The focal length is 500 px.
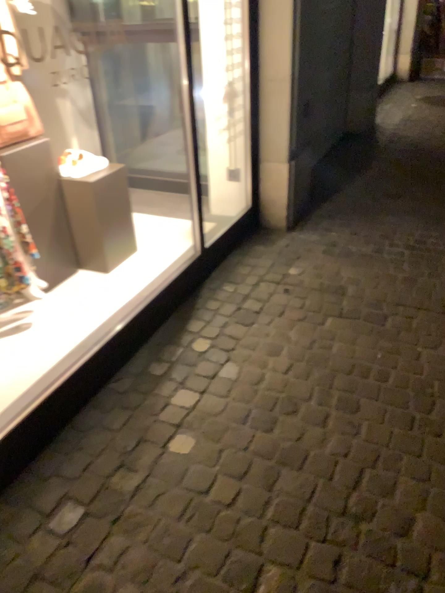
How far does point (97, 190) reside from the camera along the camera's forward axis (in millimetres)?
2463

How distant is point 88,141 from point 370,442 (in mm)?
2878

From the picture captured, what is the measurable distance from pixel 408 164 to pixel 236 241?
2045 millimetres

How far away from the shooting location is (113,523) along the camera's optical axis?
1435 mm

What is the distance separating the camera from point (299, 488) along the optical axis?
1529mm

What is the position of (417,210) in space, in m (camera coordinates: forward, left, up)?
(3.34, -1.32, 0.53)

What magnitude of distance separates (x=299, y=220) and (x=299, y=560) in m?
2.31

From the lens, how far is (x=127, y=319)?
207 centimetres

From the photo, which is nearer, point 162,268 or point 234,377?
point 234,377

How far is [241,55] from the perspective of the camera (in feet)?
8.89

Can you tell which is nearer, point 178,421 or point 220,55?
point 178,421

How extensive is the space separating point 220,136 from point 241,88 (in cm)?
31

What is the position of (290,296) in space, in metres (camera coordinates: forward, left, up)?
(2.48, -0.34, -0.03)

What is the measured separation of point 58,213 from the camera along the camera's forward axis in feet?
8.12

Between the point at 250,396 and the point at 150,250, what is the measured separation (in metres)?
1.24

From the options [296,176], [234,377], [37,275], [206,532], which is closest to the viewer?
[206,532]

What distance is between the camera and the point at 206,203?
2854mm

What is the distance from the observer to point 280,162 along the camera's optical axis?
2967 mm

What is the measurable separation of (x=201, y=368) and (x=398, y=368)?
0.79 m

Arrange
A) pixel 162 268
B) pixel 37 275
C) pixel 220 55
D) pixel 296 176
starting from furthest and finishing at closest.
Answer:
1. pixel 296 176
2. pixel 220 55
3. pixel 162 268
4. pixel 37 275

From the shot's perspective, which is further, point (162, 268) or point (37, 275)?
point (162, 268)

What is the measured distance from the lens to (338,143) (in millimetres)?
4887

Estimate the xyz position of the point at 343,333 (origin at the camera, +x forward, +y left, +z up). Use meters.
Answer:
(2.21, -0.54, -0.19)
